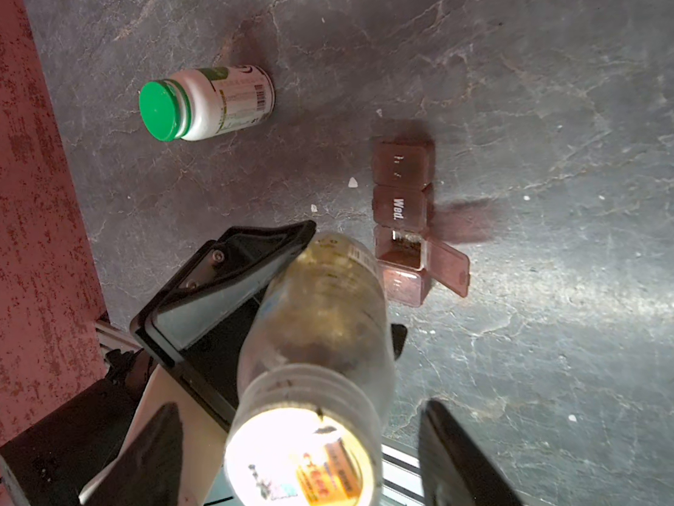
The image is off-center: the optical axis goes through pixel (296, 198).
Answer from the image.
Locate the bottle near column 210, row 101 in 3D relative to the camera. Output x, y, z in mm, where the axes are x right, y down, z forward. (-62, -65, 303)
